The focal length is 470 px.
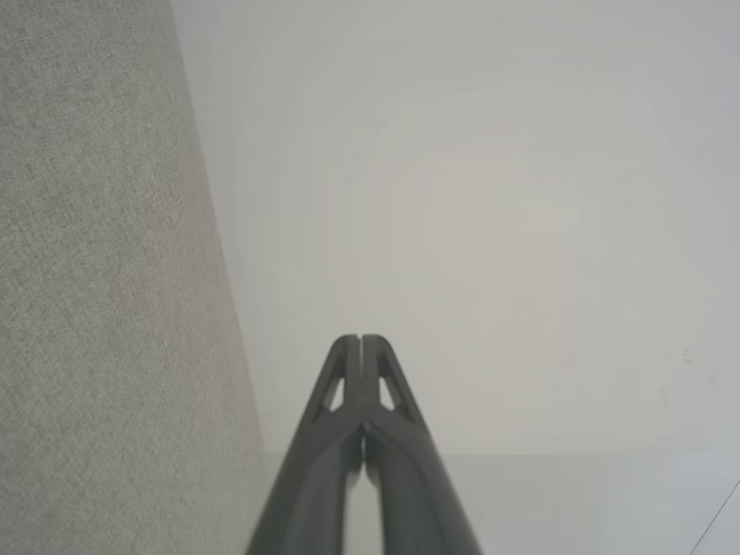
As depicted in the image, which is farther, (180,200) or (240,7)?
(240,7)

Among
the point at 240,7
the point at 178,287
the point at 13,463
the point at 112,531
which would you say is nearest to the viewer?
the point at 13,463

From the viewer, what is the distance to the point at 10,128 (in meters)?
0.171

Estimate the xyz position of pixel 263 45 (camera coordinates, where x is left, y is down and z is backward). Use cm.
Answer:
(10.9, -23.7, -48.7)

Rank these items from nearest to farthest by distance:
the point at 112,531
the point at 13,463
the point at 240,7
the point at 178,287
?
the point at 13,463 < the point at 112,531 < the point at 178,287 < the point at 240,7

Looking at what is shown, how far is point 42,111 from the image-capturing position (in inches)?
7.42

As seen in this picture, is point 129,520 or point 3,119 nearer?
point 3,119

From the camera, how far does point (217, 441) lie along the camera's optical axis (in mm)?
382

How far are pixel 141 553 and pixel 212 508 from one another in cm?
12.3

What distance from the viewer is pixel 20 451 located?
164 millimetres

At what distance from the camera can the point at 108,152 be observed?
24.0cm

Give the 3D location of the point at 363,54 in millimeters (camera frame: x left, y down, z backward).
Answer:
(6, -222, -477)

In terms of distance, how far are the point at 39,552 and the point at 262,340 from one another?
481 millimetres

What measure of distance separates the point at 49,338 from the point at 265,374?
0.506 m

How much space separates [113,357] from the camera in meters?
0.232

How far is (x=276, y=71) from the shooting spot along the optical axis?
19.57 inches

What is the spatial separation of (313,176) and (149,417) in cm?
34.3

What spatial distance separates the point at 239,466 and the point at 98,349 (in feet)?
0.886

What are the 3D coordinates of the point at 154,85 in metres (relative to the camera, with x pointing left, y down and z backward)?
(0.136, -0.121, -0.299)

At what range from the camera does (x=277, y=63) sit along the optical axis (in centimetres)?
49.2

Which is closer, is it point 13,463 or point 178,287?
point 13,463

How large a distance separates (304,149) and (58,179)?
0.350 meters

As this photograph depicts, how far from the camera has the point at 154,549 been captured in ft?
0.849
